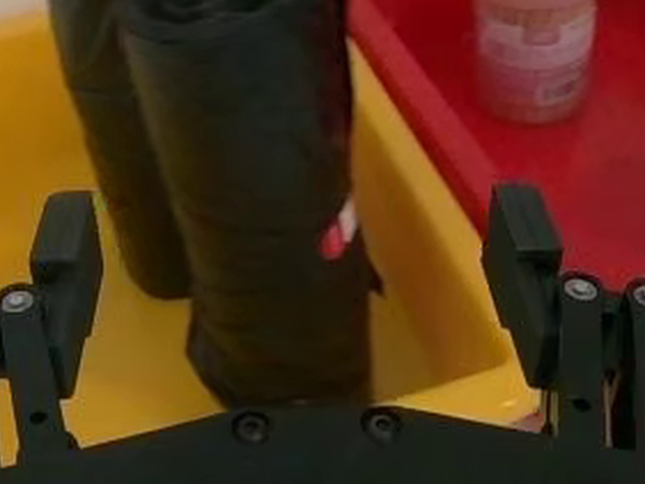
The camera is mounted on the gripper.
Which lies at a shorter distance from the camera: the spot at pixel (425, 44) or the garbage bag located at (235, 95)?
the garbage bag located at (235, 95)
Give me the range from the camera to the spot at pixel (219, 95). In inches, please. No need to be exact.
7 in
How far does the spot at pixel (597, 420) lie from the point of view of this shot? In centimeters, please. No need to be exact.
14 cm
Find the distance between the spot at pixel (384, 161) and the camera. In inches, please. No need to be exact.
12 in
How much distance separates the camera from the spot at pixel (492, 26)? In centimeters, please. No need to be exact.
37 cm
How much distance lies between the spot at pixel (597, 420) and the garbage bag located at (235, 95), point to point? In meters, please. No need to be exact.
0.09 m
